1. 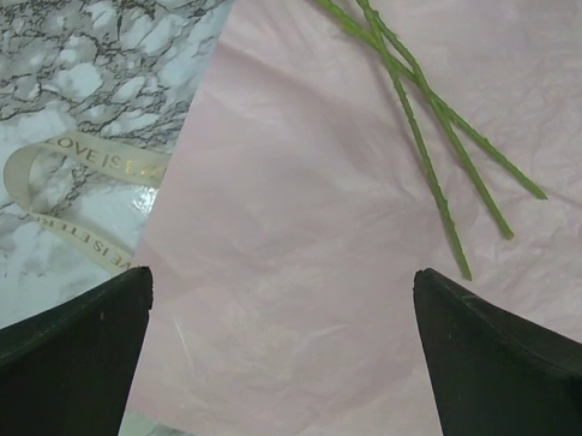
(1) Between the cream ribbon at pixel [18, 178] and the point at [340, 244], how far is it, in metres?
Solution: 0.230
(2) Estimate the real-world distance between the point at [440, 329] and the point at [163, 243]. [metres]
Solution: 0.252
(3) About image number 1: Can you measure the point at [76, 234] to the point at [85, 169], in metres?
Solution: 0.047
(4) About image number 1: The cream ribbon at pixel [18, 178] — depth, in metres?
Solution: 0.328
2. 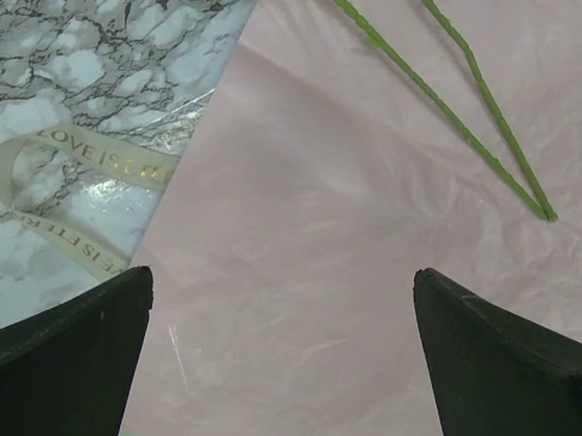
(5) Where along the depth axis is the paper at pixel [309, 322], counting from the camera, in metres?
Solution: 0.331
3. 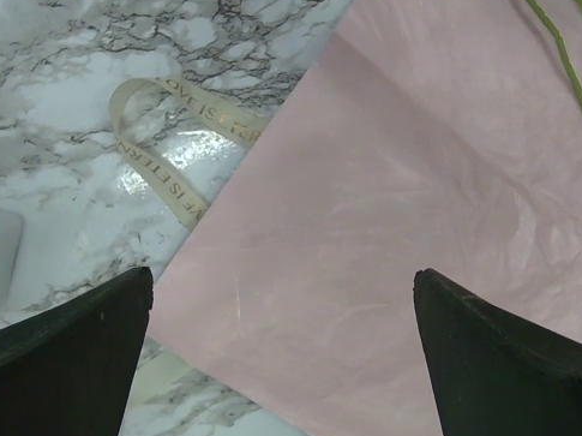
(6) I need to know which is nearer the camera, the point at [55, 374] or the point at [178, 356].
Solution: point at [55, 374]
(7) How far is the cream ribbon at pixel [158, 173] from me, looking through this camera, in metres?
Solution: 0.349
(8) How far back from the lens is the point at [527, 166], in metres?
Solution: 0.371
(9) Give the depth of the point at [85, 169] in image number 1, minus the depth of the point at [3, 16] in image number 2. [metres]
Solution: 0.050
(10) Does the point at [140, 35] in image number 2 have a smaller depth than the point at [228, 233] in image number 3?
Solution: yes
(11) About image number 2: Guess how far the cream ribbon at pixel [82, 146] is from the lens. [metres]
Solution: 0.296
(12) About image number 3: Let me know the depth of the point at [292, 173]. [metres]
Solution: 0.345
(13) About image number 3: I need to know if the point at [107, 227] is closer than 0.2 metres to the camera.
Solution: no
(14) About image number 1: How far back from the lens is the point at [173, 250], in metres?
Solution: 0.340
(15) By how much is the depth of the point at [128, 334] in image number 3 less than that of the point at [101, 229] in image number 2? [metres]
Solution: 0.179
